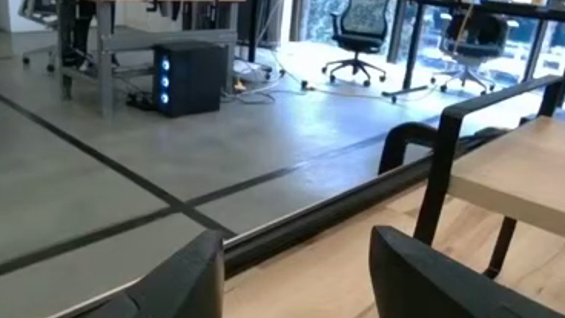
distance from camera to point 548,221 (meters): 0.24
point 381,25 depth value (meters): 4.70
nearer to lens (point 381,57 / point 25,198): point 25,198
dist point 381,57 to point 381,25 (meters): 0.36
